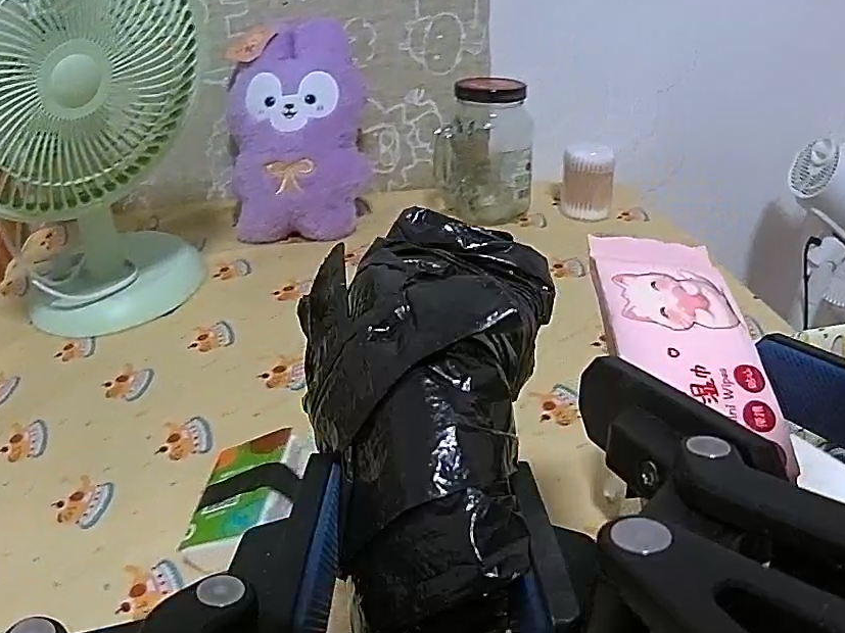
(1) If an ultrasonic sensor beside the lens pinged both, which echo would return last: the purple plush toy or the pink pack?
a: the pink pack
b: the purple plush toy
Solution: b
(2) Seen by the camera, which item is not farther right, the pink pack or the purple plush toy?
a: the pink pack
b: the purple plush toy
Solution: b
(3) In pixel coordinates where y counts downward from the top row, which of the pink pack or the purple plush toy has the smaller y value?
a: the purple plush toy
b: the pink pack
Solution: a
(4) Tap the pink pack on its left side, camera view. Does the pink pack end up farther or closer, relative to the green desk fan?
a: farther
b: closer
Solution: a
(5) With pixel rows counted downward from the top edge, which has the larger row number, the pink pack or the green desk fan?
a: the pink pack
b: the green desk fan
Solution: a
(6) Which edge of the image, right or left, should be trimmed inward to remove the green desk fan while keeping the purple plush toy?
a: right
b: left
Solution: b
